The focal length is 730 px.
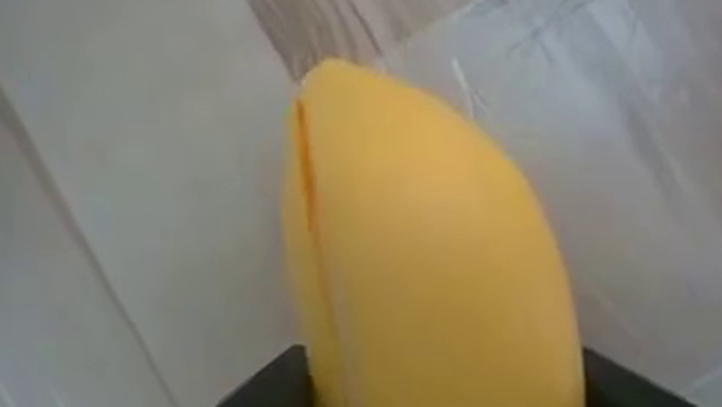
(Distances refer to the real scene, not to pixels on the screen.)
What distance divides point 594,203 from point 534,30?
0.028m

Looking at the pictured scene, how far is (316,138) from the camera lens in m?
0.088

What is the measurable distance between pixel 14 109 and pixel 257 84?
0.043 meters

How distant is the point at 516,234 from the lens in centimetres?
8.6

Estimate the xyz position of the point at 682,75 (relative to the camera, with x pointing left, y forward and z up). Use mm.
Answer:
(-47, 108, 19)

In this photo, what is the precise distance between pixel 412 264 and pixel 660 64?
2.10 inches

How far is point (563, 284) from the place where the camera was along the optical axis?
0.090m

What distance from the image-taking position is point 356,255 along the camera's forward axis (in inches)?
3.27

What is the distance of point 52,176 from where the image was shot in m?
0.124

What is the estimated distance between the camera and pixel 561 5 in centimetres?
11.0

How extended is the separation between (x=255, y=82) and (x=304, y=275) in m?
0.041

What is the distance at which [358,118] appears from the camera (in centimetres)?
8.9

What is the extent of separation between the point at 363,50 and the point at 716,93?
53 millimetres

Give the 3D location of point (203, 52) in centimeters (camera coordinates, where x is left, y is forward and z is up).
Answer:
(2.5, 11.9, 2.4)

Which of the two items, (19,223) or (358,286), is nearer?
(358,286)

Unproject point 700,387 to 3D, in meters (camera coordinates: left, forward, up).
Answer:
(-0.051, 0.107, -0.028)

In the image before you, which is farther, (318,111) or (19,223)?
(19,223)

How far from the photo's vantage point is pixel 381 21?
11.5 centimetres

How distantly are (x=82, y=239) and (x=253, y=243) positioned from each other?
30mm

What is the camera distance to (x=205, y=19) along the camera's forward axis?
11.9 cm
